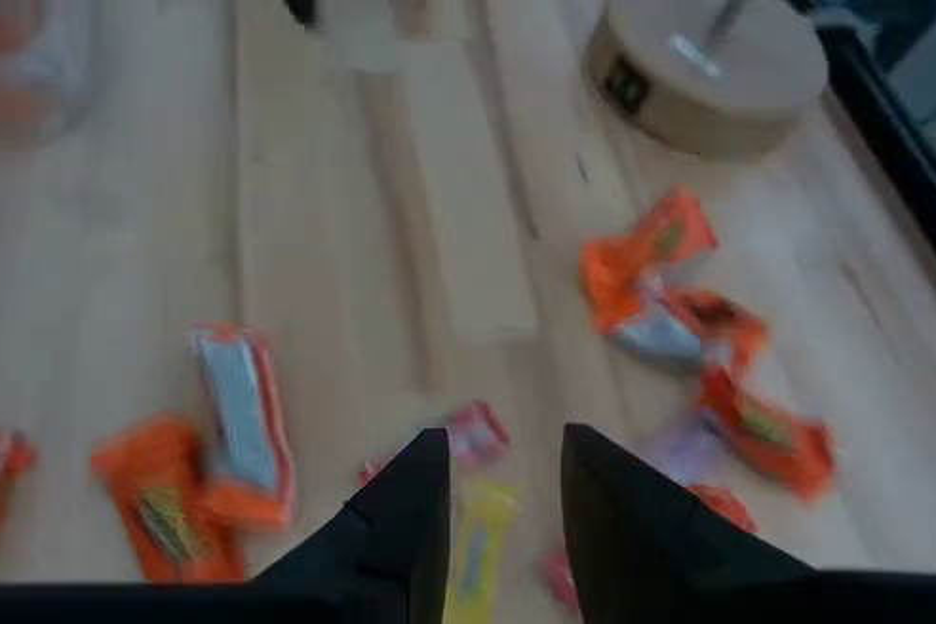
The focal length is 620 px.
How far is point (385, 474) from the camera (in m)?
0.085
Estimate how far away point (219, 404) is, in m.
0.227
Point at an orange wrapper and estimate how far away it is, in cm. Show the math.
Location: (779, 440)
Edges: (702, 391), (834, 475)
Size in pixels = sqrt((834 - 702)**2 + (475 - 391)**2) = 156 px
True size ~ 6.9 cm
Depth = focal length * true size / size in pixels = 620 * 6.9 / 156 = 27.4 cm
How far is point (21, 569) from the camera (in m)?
0.212
